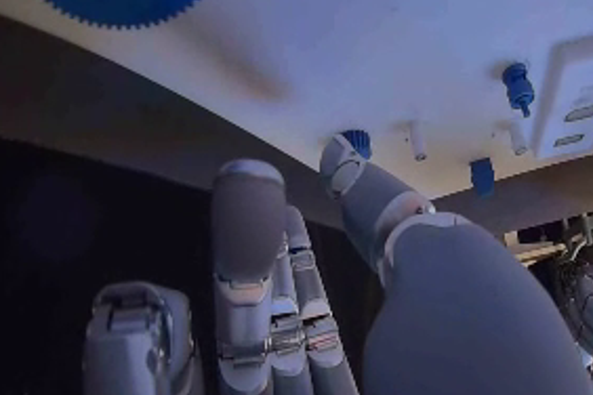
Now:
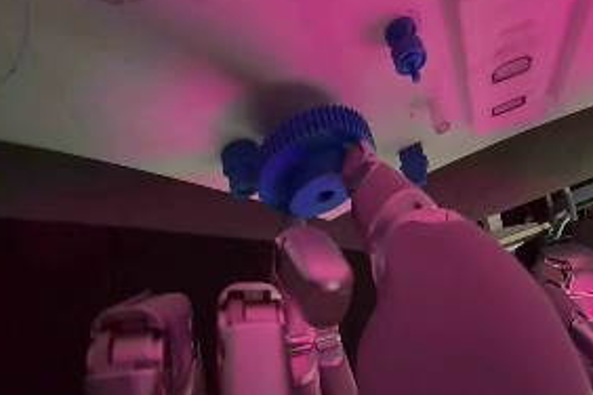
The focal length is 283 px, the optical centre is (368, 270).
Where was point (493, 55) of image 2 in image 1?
[571, 102]
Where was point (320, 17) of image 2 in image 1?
[467, 51]
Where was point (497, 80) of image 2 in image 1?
[567, 120]
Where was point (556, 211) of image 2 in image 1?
[571, 234]
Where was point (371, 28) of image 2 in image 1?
[495, 68]
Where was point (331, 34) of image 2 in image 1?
[467, 65]
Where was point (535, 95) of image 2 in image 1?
[590, 134]
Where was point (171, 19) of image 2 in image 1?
[361, 15]
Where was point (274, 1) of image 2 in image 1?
[443, 30]
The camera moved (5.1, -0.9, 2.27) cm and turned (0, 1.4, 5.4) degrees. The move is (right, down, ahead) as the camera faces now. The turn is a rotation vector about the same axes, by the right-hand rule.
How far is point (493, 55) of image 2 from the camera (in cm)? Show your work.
Match in image 1: (571, 102)
Lens distortion: too large to triangulate
Depth ≈ 11.3 cm
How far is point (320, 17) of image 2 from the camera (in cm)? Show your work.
Match in image 1: (467, 51)
Lens distortion: too large to triangulate
Depth ≈ 8.6 cm
